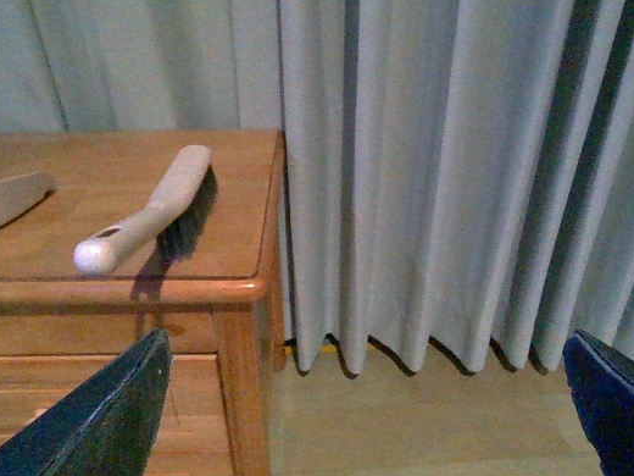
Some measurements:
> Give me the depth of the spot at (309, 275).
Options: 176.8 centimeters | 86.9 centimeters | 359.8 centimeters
86.9 centimeters
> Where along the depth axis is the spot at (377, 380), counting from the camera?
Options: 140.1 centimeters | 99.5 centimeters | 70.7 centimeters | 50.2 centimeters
99.5 centimeters
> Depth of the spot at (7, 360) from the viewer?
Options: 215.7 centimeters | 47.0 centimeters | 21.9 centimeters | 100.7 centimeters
47.0 centimeters
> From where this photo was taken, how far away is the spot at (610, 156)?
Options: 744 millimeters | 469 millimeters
744 millimeters
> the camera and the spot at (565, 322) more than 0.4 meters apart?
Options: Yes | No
Yes
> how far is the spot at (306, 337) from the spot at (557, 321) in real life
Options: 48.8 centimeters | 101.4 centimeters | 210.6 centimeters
48.8 centimeters
